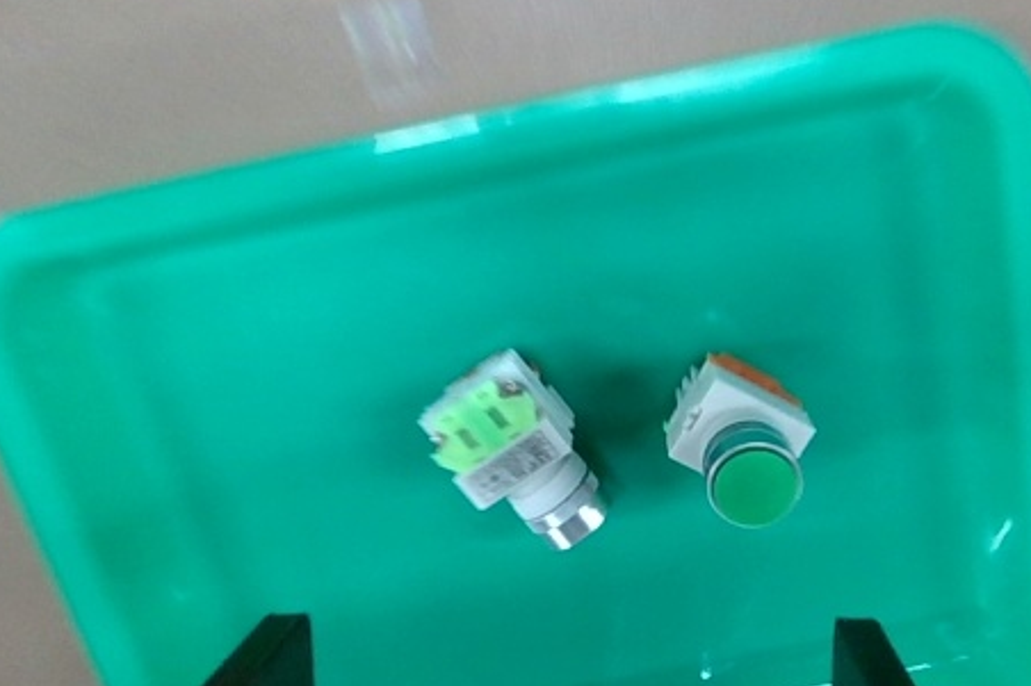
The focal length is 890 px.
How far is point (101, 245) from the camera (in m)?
0.266
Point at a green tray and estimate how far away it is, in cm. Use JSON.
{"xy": [206, 356], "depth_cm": 29.9}
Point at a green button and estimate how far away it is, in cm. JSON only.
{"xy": [758, 482], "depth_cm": 26.5}
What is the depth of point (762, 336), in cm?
30.6
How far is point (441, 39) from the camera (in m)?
0.273
